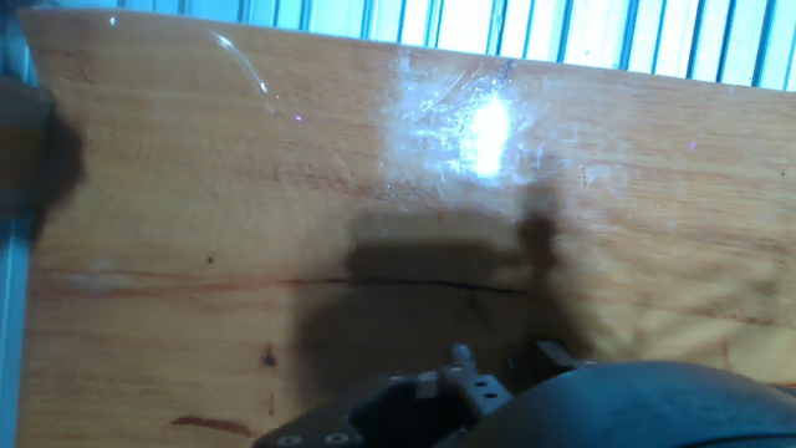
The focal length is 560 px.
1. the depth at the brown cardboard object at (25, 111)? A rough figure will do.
389 mm
